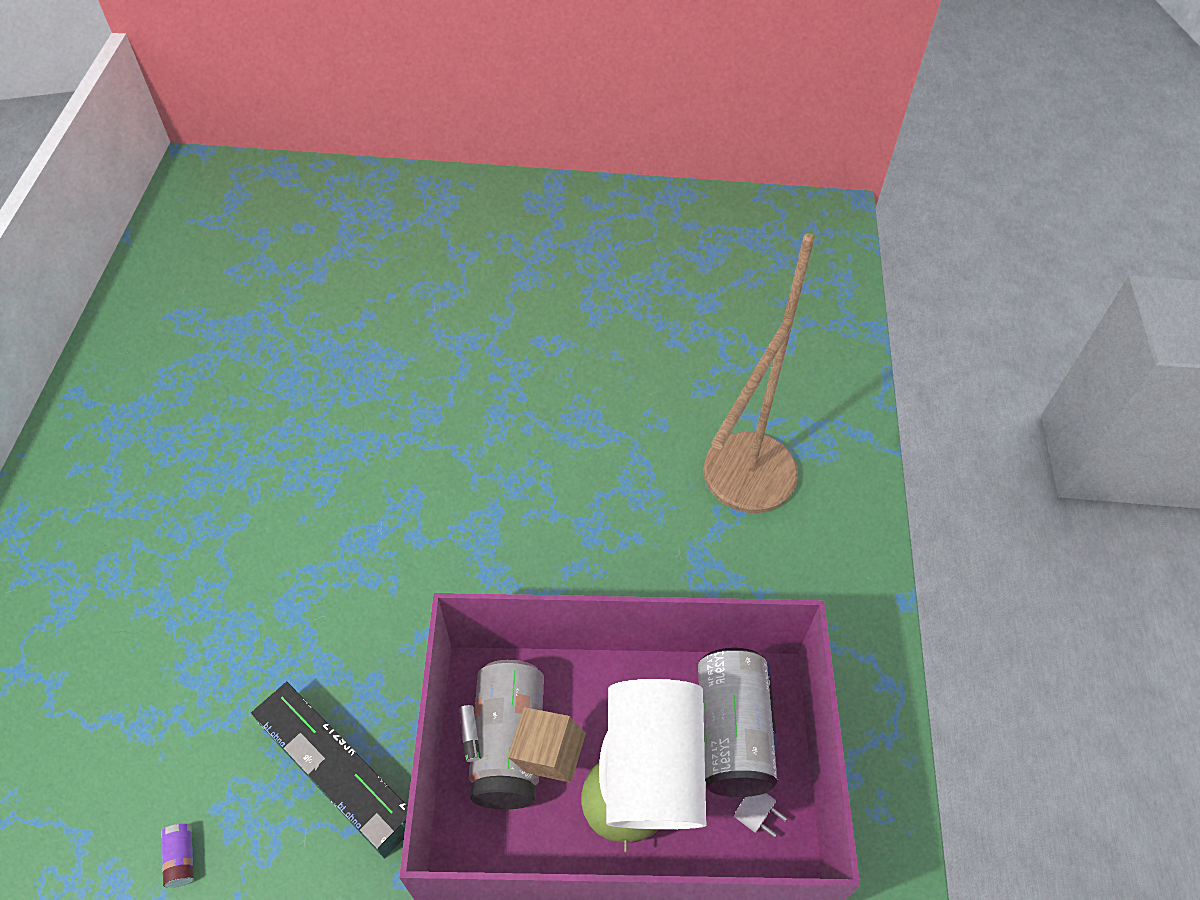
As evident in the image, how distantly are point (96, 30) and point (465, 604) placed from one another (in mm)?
2415

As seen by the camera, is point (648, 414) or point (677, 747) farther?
point (648, 414)

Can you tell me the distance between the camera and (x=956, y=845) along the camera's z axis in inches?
65.27

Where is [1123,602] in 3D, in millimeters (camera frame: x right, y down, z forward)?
(1005, 293, 1919)

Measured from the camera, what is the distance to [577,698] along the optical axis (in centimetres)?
103.4

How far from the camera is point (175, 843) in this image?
0.93m

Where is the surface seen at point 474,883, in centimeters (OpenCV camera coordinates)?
(-10.5, 36.3, 83.6)

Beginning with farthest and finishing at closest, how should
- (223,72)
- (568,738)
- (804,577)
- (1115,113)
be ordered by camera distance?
(1115,113) > (223,72) > (804,577) > (568,738)

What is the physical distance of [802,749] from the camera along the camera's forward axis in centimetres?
100.7

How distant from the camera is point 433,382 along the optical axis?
4.177 feet

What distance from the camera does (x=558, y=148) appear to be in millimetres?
1481

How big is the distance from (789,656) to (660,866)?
0.26 metres

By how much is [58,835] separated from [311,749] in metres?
0.25

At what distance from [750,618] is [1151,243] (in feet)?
6.71

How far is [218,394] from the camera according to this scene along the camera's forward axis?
1.26 meters

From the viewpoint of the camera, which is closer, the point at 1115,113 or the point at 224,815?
the point at 224,815

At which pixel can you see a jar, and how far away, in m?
(499,731), 0.945 m

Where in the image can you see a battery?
(177,855)

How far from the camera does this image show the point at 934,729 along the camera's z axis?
1.77m
